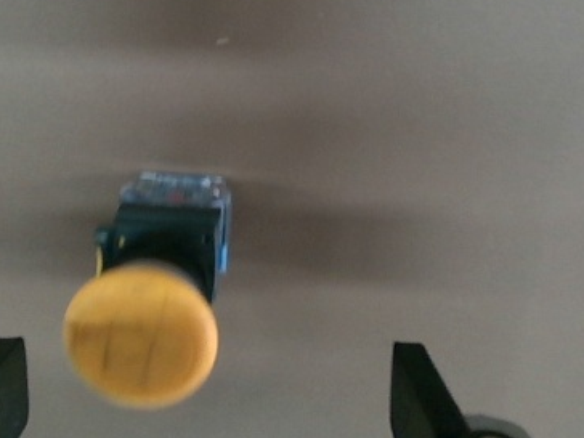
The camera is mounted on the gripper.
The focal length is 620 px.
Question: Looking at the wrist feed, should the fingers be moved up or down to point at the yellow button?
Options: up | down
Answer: up

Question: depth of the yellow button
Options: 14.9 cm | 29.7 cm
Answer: 14.9 cm

